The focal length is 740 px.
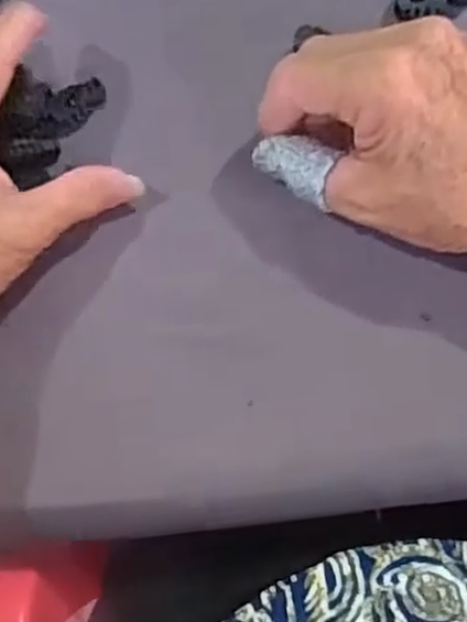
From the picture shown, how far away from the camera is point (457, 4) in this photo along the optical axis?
360 millimetres

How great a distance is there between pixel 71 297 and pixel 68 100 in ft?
0.307

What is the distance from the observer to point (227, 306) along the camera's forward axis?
0.364 meters

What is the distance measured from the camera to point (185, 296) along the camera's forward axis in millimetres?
364

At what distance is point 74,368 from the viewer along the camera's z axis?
0.353 metres

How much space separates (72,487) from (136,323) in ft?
0.278

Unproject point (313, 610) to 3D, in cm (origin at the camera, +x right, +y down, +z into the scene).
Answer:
(3.7, 13.8, 32.8)

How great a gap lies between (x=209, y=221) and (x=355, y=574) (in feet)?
0.591

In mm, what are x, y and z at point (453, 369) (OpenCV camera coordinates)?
(98, 28, 340)

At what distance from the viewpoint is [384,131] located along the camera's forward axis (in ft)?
0.945

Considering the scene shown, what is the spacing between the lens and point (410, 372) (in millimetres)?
348

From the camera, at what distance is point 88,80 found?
1.218 feet

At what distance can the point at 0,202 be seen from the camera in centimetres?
31.8

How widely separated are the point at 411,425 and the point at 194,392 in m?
0.104

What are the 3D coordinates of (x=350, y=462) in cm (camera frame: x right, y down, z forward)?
(5.6, 7.4, 35.5)

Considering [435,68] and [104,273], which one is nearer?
[435,68]

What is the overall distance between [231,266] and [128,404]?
0.083 metres

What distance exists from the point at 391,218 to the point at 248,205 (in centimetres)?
7.9

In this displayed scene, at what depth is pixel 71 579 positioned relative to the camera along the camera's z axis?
1.391 feet
